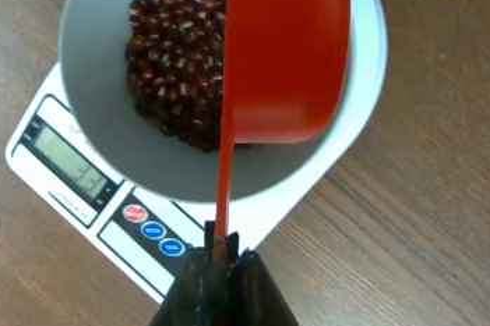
Input: In which lateral direction, left or right, does the red scoop at [285, 29] sit relative to the gripper?
Output: Right.
Input: Quick check: fingertips to the red scoop at [285, 29], along the approach axis, how far?
Output: 0.9 inches.
Input: Check the distance from my fingertips to the bowl at [90, 39].
Output: 5.4 inches.
